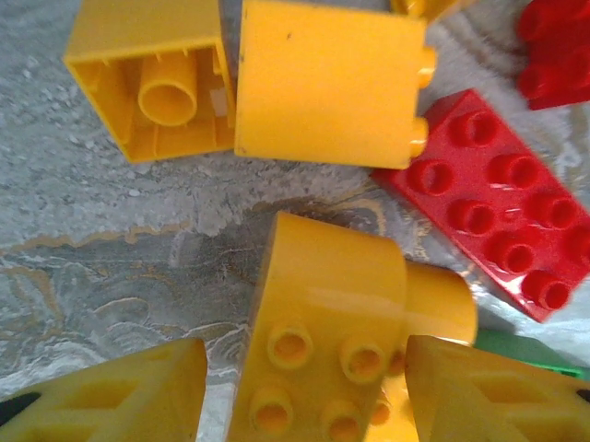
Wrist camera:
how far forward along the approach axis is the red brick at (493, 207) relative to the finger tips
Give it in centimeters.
Approx. 1.7 cm.
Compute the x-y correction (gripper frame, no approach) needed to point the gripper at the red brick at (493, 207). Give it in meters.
Right 0.048 m and up 0.035 m.
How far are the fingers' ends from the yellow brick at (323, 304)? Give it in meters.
Approx. 0.024 m.
